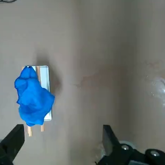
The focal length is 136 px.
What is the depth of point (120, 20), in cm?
56.4
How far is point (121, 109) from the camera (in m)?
0.62
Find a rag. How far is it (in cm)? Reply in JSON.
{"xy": [32, 97], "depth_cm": 42.5}
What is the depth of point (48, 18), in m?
0.55
